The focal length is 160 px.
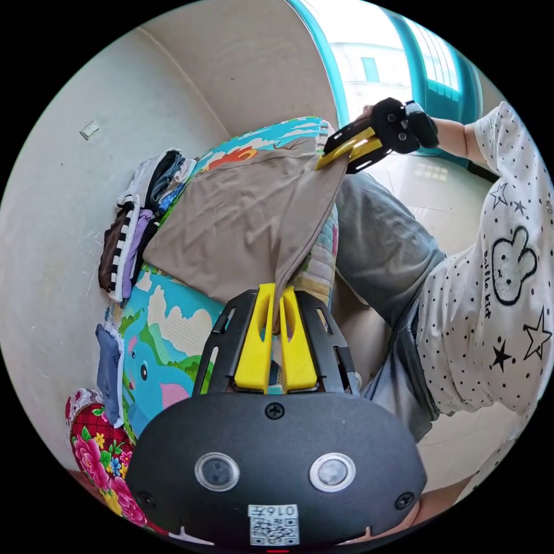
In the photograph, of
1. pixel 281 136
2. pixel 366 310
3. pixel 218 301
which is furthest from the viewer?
pixel 366 310

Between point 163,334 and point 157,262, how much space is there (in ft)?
0.933

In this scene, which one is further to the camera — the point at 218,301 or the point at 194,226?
the point at 194,226

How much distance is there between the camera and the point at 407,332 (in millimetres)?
319

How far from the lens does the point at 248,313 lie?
3.67 inches

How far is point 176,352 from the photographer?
36.5cm

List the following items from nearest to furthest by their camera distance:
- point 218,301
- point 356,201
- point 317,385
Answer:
point 317,385
point 218,301
point 356,201

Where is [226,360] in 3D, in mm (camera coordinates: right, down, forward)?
(-24, 36, 67)

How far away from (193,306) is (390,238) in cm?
58.6

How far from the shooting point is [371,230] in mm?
426

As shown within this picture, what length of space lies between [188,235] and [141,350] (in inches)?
17.73

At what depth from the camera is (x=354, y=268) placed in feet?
1.655

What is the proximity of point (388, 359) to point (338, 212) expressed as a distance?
475 millimetres

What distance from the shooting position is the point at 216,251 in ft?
1.260

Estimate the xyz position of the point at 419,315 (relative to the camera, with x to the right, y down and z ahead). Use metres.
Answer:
(0.352, 0.083, 0.307)

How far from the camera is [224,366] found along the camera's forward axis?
0.214ft

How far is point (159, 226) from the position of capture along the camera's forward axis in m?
0.684

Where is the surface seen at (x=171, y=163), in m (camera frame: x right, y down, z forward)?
(-0.602, -0.668, 0.642)

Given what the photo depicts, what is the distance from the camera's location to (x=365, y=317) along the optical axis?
34.54 inches

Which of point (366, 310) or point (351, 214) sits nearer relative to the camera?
point (351, 214)

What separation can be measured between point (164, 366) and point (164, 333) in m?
0.098

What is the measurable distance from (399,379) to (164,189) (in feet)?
4.067

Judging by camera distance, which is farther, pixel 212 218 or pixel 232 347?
pixel 212 218
